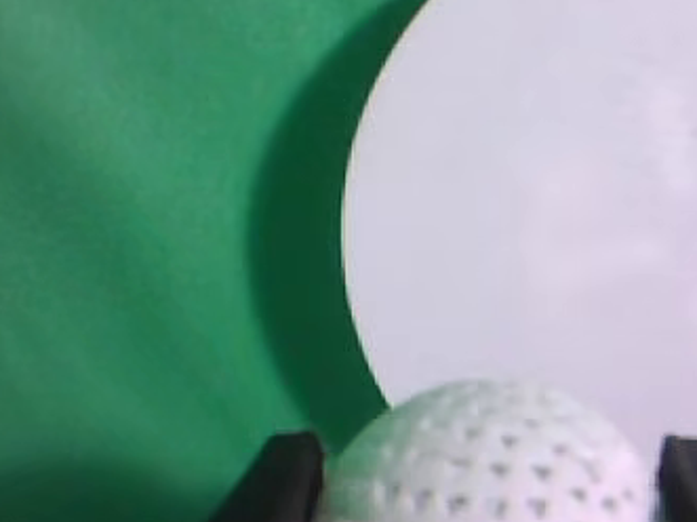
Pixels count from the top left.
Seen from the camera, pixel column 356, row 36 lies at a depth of 7.5in.
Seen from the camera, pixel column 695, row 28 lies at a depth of 6.6in.
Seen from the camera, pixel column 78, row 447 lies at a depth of 8.3in.
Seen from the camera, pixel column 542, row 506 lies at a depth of 3.6in.
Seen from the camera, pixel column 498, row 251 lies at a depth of 7.0in.
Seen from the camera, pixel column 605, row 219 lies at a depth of 6.9in.
